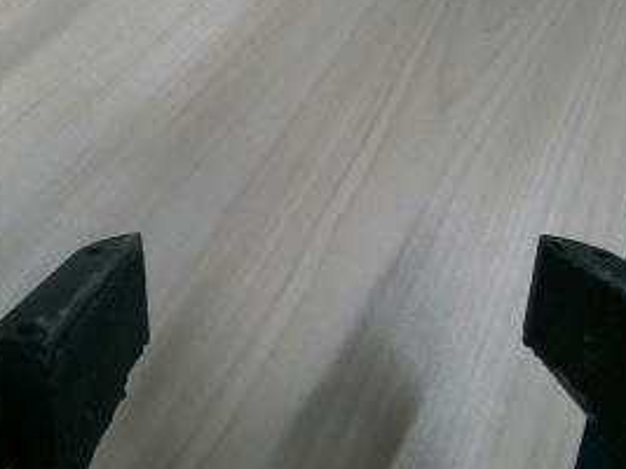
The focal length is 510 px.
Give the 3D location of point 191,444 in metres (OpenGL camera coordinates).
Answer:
(-0.027, -0.046, -0.112)

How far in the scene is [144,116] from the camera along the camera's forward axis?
5.44 inches

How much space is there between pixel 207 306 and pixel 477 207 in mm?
83

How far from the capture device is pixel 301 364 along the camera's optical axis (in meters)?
0.124

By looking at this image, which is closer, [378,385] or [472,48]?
[378,385]

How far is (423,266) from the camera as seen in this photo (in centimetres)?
14.0

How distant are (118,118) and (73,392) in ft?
0.294

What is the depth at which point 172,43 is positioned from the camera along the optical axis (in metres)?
0.149

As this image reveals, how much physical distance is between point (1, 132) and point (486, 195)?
13.5 cm

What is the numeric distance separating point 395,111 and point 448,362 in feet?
0.248

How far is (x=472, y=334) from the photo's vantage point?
13.6 cm

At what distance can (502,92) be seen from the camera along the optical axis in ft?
0.558

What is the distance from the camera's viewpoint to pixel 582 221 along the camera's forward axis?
15.8 cm

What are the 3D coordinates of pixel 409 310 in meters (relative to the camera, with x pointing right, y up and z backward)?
(0.025, -0.020, -0.135)

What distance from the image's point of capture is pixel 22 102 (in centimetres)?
13.1

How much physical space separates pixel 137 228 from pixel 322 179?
0.052 metres

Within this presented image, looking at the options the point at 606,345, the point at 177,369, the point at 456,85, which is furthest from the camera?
the point at 456,85

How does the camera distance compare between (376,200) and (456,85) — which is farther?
(456,85)

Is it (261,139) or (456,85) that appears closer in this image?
(261,139)

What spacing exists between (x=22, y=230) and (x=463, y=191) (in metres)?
0.120

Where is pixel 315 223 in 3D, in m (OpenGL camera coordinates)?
(0.000, 0.003, -0.138)

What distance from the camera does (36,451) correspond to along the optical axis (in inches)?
2.51

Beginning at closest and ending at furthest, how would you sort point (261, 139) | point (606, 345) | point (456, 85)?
point (606, 345), point (261, 139), point (456, 85)
